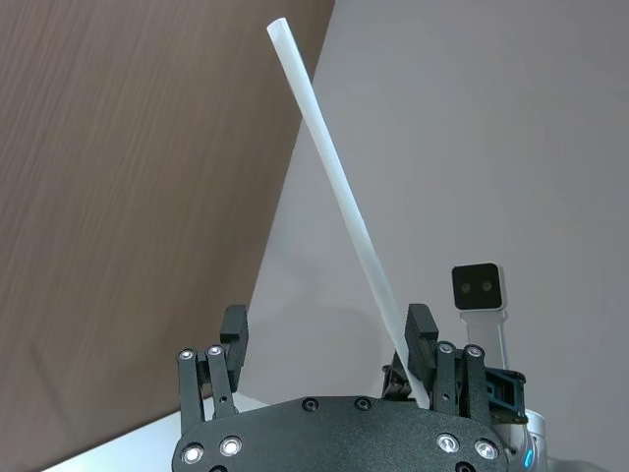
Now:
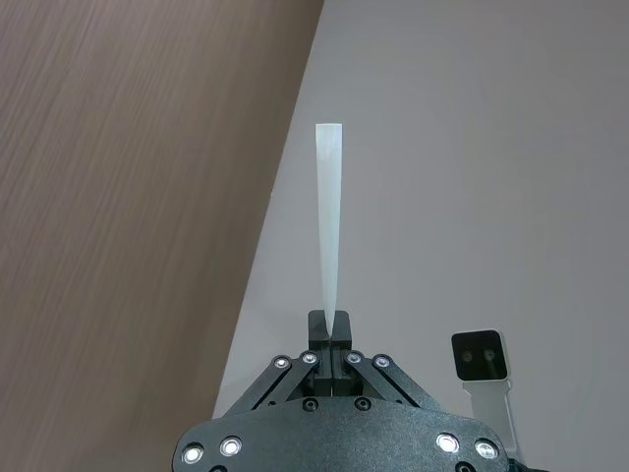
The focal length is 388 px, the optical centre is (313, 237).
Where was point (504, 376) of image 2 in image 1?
[499, 305]
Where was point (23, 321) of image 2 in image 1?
[63, 243]
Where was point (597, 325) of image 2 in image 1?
[617, 282]
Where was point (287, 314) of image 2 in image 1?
[307, 261]
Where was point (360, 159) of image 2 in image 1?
[385, 110]
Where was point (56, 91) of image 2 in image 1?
[85, 28]
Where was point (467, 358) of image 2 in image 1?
[465, 289]
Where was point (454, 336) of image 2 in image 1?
[454, 269]
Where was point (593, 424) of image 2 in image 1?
[601, 376]
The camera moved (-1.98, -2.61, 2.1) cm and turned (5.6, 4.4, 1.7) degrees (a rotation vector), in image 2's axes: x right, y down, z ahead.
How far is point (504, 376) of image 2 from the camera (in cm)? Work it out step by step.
Match in image 1: (499, 305)
Lens distortion: small
Without the rotation = (499, 305) rotated by (-5.6, -4.4, -1.7) degrees = (469, 337)
Parallax in y = 337 − 376 = -39 px
Pixels from centre = 337 − 237 = 100 px
Depth = (focal length × move down − pixels from centre × move ahead) ÷ parallax = (388 × (-2.61) − 100 × 2.1) ÷ (-39) = (-1012.68 − 210) ÷ (-39) = -1222.68 ÷ (-39) = 31.4 cm
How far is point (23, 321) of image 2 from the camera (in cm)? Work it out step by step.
Match in image 1: (63, 243)
Lens distortion: small
Without the rotation = (63, 243) rotated by (-5.6, -4.4, -1.7) degrees = (17, 291)
Parallax in y = 291 − 321 = -30 px
Pixels from centre = 291 − 237 = 54 px
Depth = (focal length × move down − pixels from centre × move ahead) ÷ parallax = (388 × (-2.61) − 54 × 2.1) ÷ (-30) = (-1012.68 − 113.4) ÷ (-30) = -1126.08 ÷ (-30) = 37.5 cm
